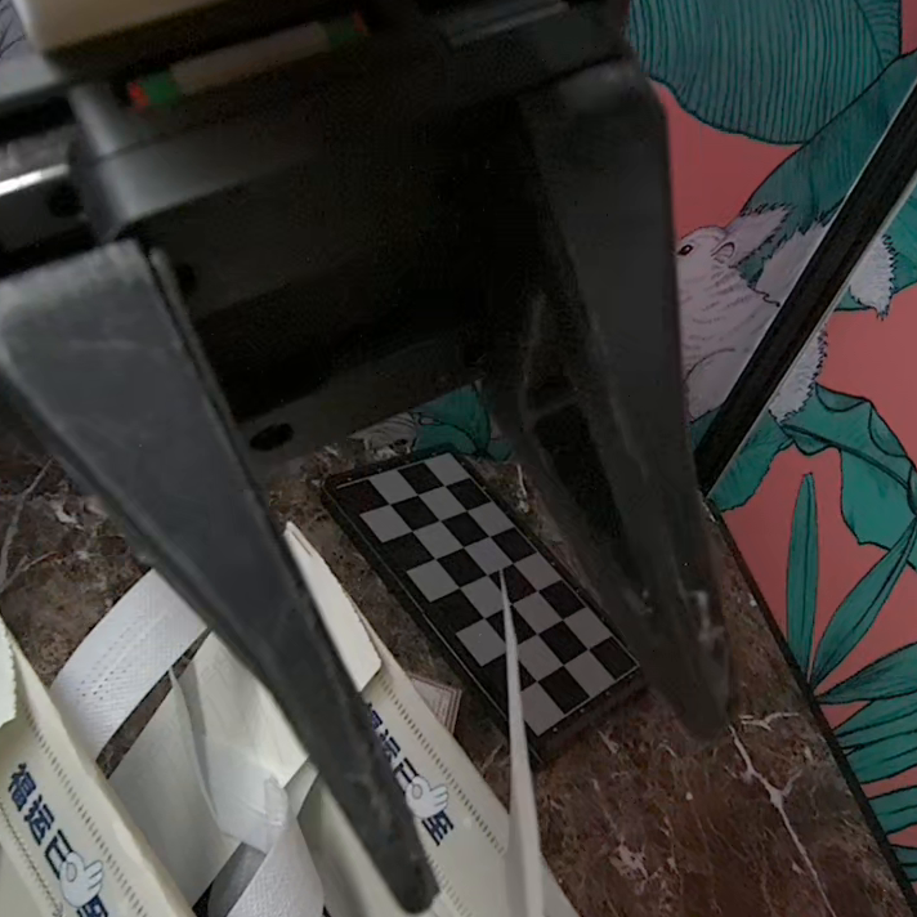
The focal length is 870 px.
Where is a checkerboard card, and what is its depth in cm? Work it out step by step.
Location: (438, 535)
Edges: (382, 466), (589, 711)
Size in the image = √((589 − 382)² + (711 − 466)²) = 321 px
True size ≈ 26.4 cm
Depth = focal length × true size ÷ size in the image = 870 × 26.4 ÷ 321 = 71.6 cm
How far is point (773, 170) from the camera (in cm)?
78.3
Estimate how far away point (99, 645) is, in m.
0.272
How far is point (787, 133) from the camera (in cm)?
76.0
